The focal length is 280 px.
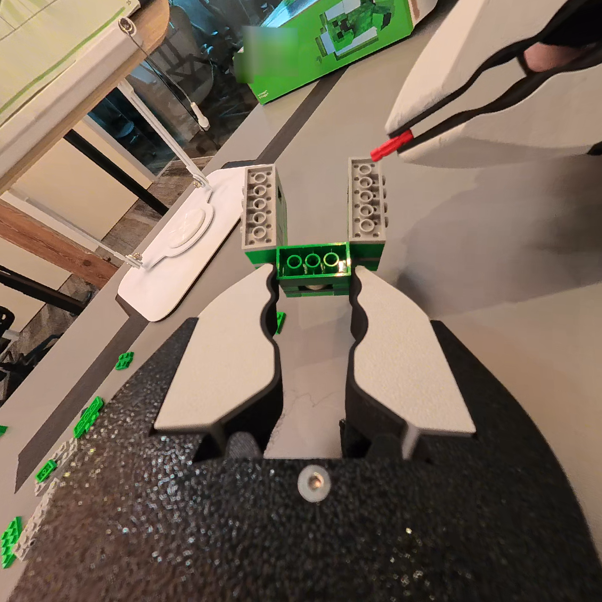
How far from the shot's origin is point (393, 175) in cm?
21.8

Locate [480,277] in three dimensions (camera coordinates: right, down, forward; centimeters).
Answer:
(9.5, -1.3, 14.4)

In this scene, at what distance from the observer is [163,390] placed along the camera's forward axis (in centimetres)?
7.2

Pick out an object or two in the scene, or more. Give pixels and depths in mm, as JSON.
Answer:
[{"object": "green set box", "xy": [339, 27], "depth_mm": 335}, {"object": "small red pin", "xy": [389, 147], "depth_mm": 97}, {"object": "green-and-grey lego assembly", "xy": [314, 261], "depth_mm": 127}, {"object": "grey table", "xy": [483, 279], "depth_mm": 143}]

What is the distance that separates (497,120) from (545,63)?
81mm

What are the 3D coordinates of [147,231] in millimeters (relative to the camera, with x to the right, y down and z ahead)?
(-1370, -638, 2545)

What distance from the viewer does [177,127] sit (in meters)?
3.28

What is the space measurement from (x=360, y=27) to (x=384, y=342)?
0.43 metres

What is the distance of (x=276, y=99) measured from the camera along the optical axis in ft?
1.50

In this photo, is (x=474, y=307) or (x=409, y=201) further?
(x=409, y=201)

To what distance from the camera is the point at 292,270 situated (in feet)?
0.41

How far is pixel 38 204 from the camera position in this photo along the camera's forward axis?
2644 millimetres

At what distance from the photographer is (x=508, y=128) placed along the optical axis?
80 mm

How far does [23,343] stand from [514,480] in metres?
3.80

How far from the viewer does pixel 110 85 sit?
0.25 metres

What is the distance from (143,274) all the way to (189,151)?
3396 millimetres

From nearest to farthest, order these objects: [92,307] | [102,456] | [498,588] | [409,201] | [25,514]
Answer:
[498,588] < [102,456] < [409,201] < [25,514] < [92,307]

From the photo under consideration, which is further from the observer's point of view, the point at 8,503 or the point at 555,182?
the point at 8,503
